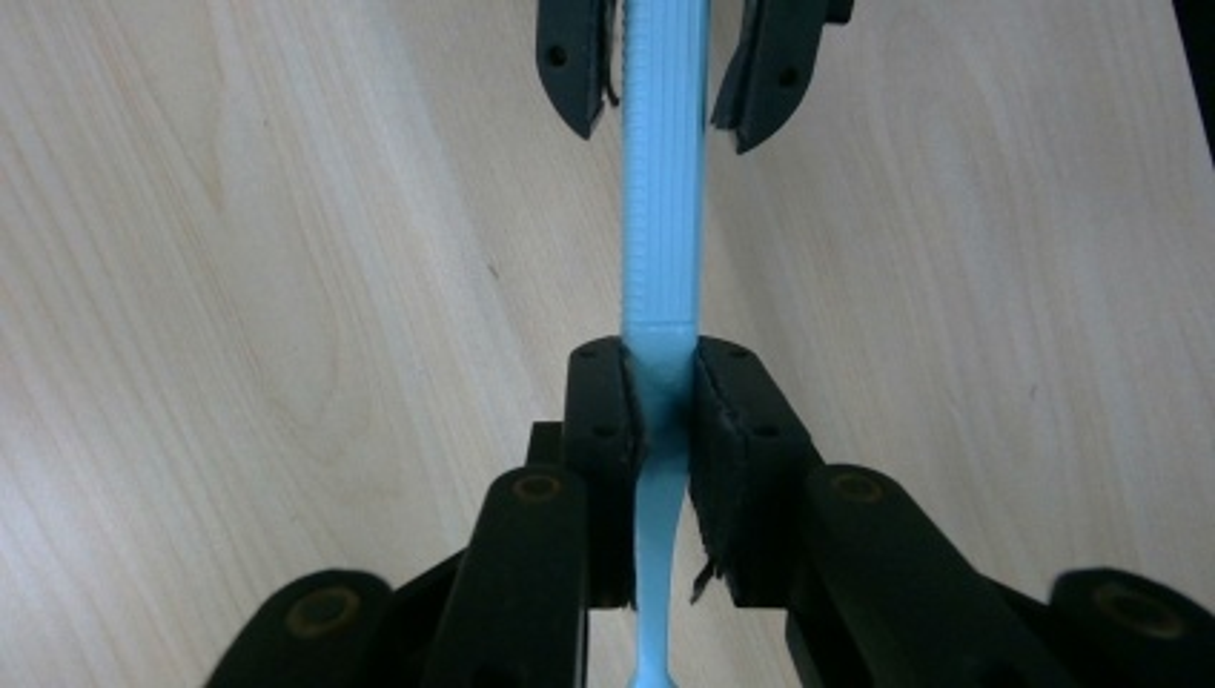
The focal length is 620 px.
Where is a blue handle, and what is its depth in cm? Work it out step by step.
Location: (660, 202)
Opposite edges: (622, 342), (693, 344)
Apparent size = √((693 − 622)² + (344 − 342)²) = 71 px
Real size ≈ 1.0 cm
Depth = focal length × real size / apparent size = 620 × 1.0 / 71 = 8.7 cm
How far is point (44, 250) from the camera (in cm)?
18.9
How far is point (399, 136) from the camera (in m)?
0.178
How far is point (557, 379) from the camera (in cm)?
18.5
